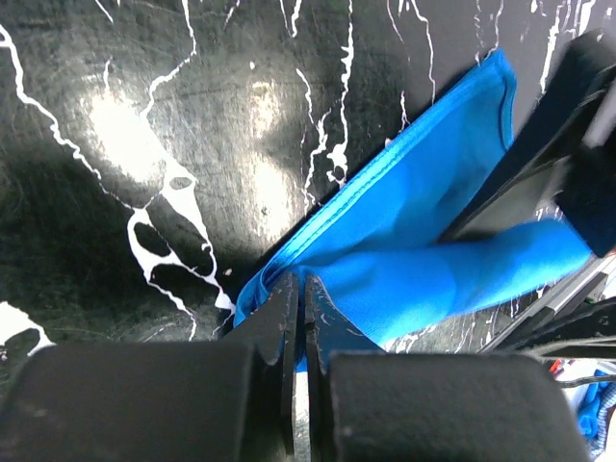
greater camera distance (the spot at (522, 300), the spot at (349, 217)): The spot at (522, 300).
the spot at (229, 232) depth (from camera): 133 mm.
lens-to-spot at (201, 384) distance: 35 mm.
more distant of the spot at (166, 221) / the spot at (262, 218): The spot at (262, 218).
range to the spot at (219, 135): 120 mm.
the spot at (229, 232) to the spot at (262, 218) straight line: 14 mm.
